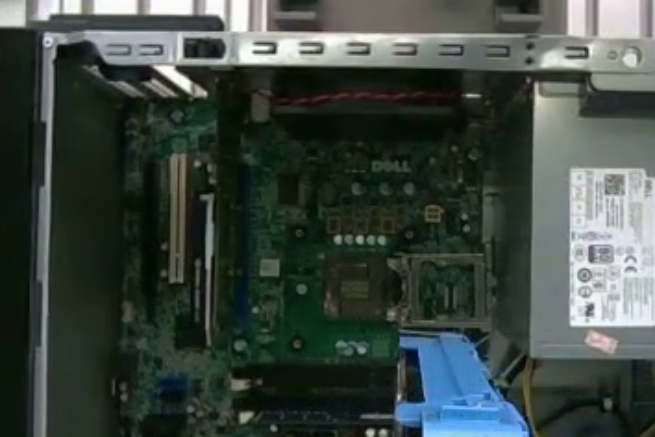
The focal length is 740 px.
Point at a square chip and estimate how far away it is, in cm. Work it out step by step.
Pixel: (354, 280)
Edge pixels: (357, 254), (357, 319)
Span in pixels = 319 − 254 = 65 px
True span ≈ 4.3 cm
Distance from the camera = focal length × true span ÷ span in pixels = 740 × 4.3 ÷ 65 = 49.0 cm
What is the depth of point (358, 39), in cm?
34.6
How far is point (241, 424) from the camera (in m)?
0.490
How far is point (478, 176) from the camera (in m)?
0.500
